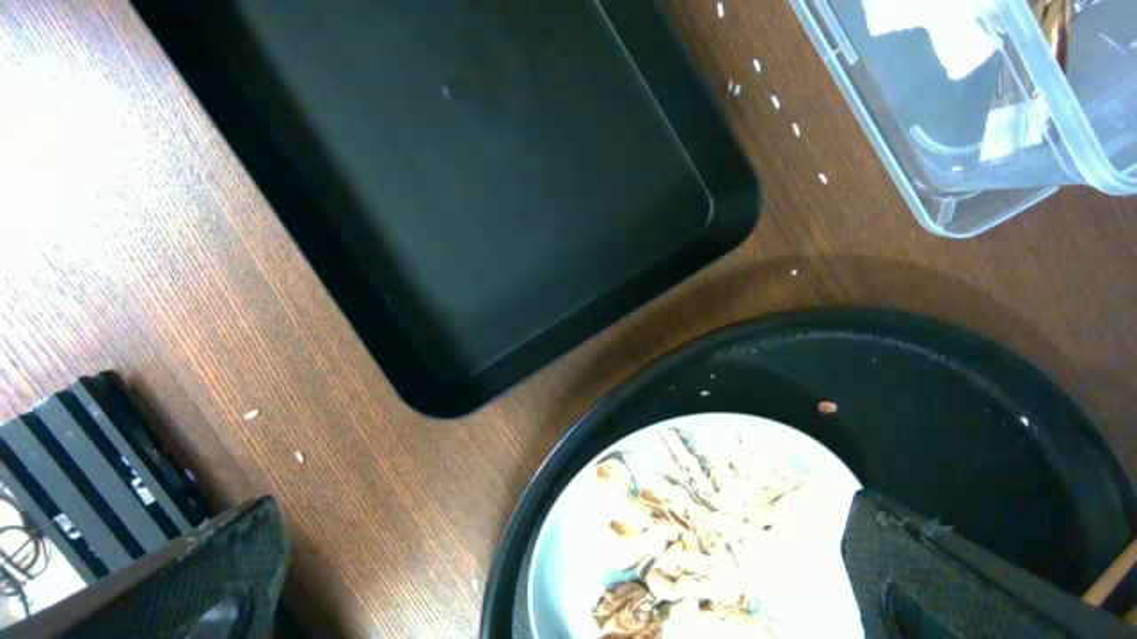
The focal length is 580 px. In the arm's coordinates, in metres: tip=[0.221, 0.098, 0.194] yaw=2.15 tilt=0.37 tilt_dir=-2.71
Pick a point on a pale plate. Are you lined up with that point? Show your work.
Pale plate: pixel (803, 588)
Going straight down, the gripper lands at: (545, 355)
Offset right in the image: about 0.143 m
Offset up in the image: about -0.130 m
Image right, in the arm's axes = (cos(yaw), sin(yaw)) = (cos(2.15), sin(2.15)) = (-0.547, 0.837)
Image up, in the arm's axes = (-sin(yaw), cos(yaw)) = (-0.837, -0.547)
Move = offset right * image right + offset up * image up = 0.143 * (-0.547, 0.837) + (-0.130) * (-0.837, -0.547) = (0.031, 0.191) m
New position = tip + move = (0.221, 0.098) + (0.031, 0.191) = (0.252, 0.289) m
Length of the move = sqrt(0.031^2 + 0.191^2) = 0.193 m
Lined up (within 0.02 m)? 0.193 >= 0.02, so no
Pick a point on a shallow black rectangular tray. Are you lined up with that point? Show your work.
Shallow black rectangular tray: pixel (484, 142)
Going straight down, the gripper lands at: (545, 355)
Offset right in the image: about -0.031 m
Offset up in the image: about 0.104 m
Image right, in the arm's axes = (cos(yaw), sin(yaw)) = (cos(2.15), sin(2.15)) = (-0.547, 0.837)
Image up, in the arm's axes = (-sin(yaw), cos(yaw)) = (-0.837, -0.547)
Move = offset right * image right + offset up * image up = -0.031 * (-0.547, 0.837) + 0.104 * (-0.837, -0.547) = (-0.070, -0.083) m
New position = tip + move = (0.221, 0.098) + (-0.070, -0.083) = (0.151, 0.015) m
Length of the move = sqrt((-0.070)^2 + (-0.083)^2) = 0.109 m
Lined up (within 0.02 m)? 0.109 >= 0.02, so no
